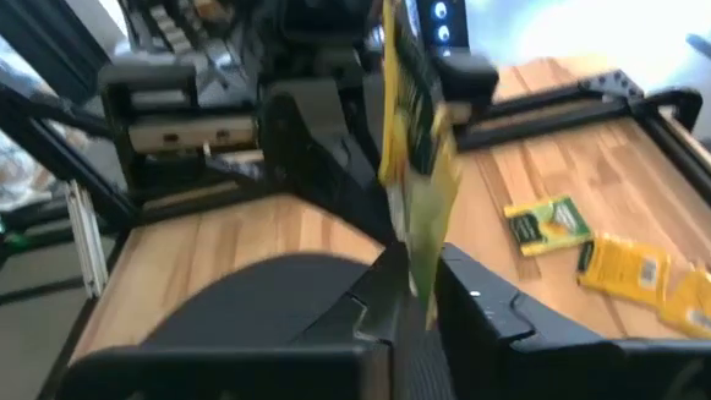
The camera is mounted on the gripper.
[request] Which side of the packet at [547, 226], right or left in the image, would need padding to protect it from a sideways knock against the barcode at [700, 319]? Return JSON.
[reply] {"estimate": "right"}
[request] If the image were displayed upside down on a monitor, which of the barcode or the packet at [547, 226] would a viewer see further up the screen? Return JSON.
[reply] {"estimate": "the barcode"}
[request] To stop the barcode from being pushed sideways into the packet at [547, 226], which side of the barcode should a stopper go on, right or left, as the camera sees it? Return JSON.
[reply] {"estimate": "left"}
